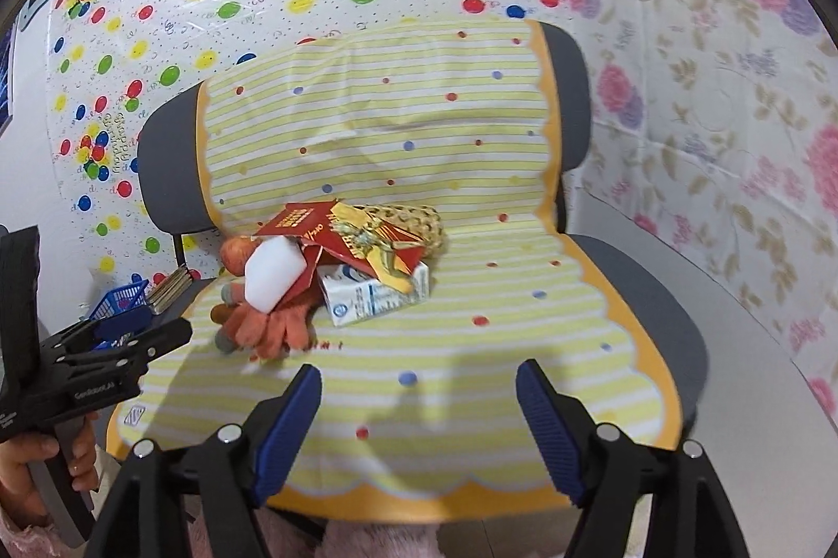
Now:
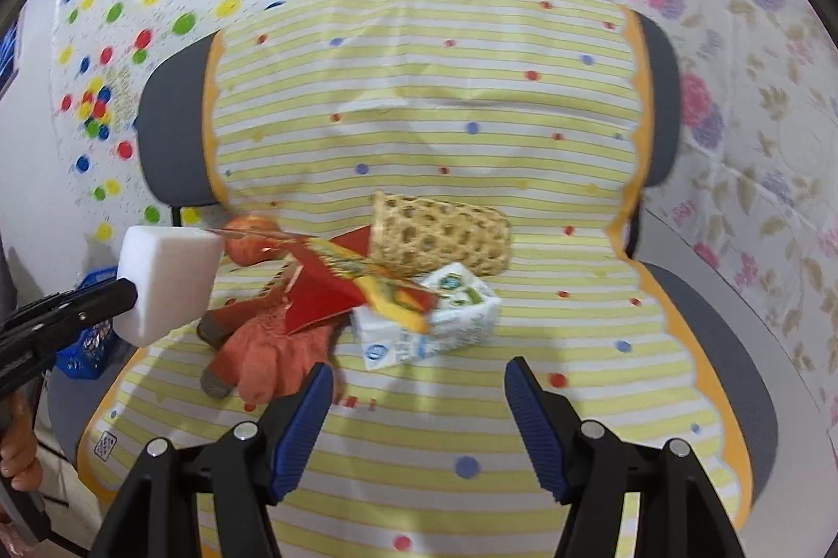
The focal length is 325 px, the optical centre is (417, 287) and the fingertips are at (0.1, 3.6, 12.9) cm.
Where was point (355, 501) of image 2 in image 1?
[329, 406]
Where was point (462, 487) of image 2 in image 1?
[405, 393]
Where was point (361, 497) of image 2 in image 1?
[333, 404]
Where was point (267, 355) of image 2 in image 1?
[259, 317]
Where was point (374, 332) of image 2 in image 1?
[337, 294]
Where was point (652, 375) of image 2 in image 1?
[566, 311]
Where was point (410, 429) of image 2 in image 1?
[367, 359]
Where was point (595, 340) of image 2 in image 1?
[515, 292]
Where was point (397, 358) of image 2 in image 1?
[356, 315]
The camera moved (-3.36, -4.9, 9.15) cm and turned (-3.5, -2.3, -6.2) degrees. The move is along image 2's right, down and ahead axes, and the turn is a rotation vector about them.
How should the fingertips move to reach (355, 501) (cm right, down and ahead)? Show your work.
In image 1: (329, 406)
Lens distortion: too large to triangulate
Depth ≈ 15.5 cm
Right of the camera ≈ -3.6 cm
Down from the camera ≈ 12.3 cm
From the fingertips = (right, down, depth) - fingertips = (-3.6, 12.3, 15.5) - (0.1, 3.6, 12.9) = (-3.7, 8.7, 2.6) cm
Would the fingertips close on that exact spot? no
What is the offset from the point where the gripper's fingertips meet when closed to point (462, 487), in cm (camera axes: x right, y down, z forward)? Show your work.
In image 1: (405, 393)
Lens distortion: too large to triangulate
Depth ≈ 16.1 cm
Right of the camera ≈ 2.6 cm
Down from the camera ≈ 11.6 cm
From the fingertips = (right, down, depth) - fingertips = (2.6, 11.6, 16.1) - (0.1, 3.6, 12.9) = (2.5, 8.0, 3.2) cm
Would the fingertips close on that exact spot? no
